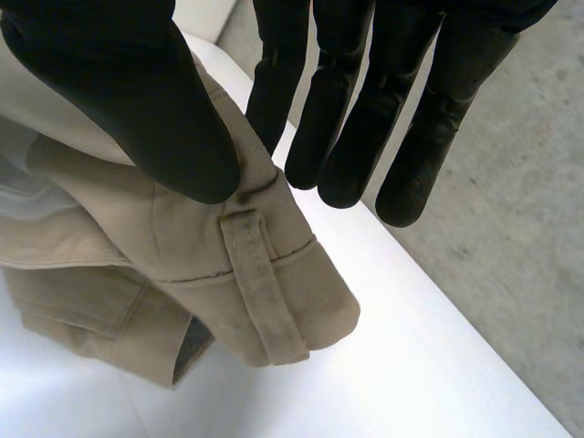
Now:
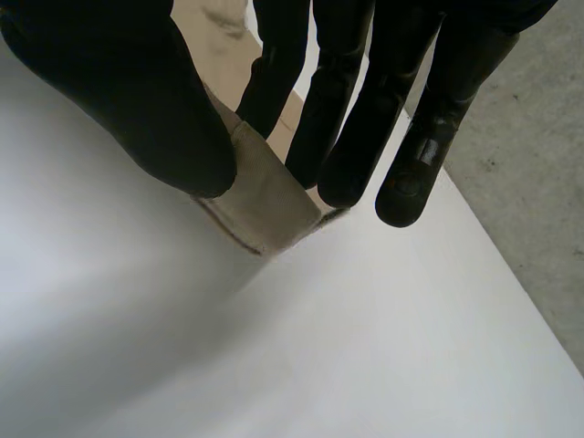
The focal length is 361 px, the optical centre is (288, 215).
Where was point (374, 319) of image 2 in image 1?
out of view
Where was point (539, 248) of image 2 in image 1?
[539, 343]
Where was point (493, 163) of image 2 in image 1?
[465, 251]
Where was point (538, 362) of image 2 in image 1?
out of view
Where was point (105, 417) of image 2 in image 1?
out of view
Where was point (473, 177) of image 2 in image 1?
[447, 267]
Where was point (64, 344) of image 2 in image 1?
out of view
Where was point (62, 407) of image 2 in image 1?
out of view
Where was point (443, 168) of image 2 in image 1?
[414, 260]
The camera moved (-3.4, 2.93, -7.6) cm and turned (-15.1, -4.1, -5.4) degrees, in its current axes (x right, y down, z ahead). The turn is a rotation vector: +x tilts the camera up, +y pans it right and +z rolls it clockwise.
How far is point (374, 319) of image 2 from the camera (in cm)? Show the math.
Same point in image 1: out of view, so can't triangulate
Depth ≈ 37.9 cm
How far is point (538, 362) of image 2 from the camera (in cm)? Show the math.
Same point in image 1: out of view, so can't triangulate
Depth ≈ 55.6 cm
